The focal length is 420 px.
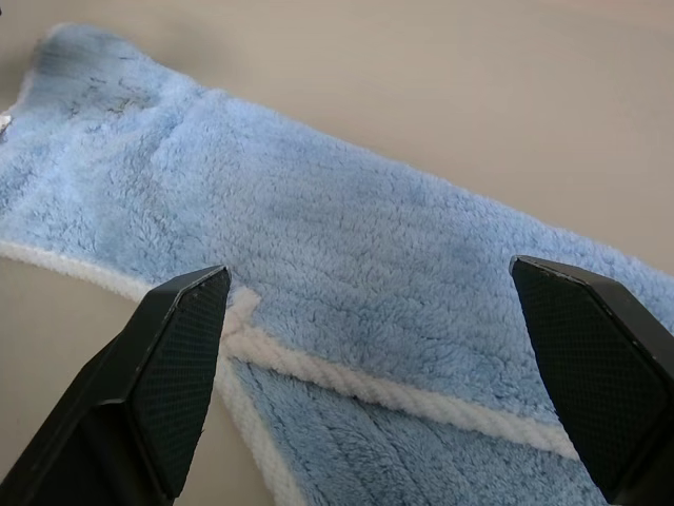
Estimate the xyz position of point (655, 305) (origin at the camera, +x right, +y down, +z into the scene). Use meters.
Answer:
(0.103, 0.017, 0.131)

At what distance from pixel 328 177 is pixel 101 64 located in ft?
0.49

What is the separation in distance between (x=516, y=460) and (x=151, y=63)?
248 millimetres

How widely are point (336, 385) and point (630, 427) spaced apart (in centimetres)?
7.6

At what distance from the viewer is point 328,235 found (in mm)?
159

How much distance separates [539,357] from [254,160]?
0.14 m

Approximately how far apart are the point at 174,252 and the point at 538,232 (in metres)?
0.14

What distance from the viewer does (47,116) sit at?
211mm

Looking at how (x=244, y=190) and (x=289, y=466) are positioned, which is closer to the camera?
(x=289, y=466)

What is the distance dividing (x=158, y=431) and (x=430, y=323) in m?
0.09

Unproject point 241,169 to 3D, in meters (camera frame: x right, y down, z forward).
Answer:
(-0.040, -0.037, 0.185)

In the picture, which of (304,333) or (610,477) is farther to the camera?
(304,333)

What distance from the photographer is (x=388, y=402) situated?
0.393ft

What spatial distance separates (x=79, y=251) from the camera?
163mm

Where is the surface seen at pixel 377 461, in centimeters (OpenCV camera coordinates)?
(1.3, 5.7, 11.4)

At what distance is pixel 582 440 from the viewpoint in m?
0.07

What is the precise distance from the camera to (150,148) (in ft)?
0.64

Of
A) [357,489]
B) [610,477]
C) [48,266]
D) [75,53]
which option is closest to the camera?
[610,477]

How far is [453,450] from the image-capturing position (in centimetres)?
11.4

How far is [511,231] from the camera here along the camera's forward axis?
0.496 feet

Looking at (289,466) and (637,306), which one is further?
(289,466)

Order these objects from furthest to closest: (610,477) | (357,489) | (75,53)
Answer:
1. (75,53)
2. (357,489)
3. (610,477)

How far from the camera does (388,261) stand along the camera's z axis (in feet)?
0.49
